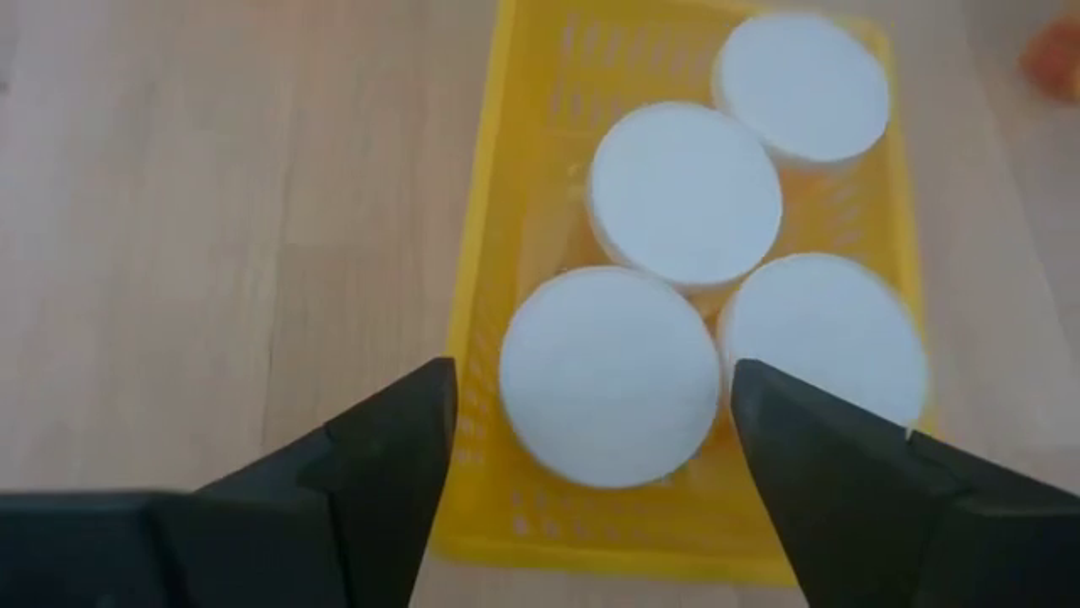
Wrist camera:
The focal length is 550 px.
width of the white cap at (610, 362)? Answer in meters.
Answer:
0.044 m
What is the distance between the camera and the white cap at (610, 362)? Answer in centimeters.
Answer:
10.9 cm
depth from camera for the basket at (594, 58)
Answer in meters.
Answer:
0.170 m
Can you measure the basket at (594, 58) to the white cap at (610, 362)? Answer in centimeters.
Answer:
10.7 cm
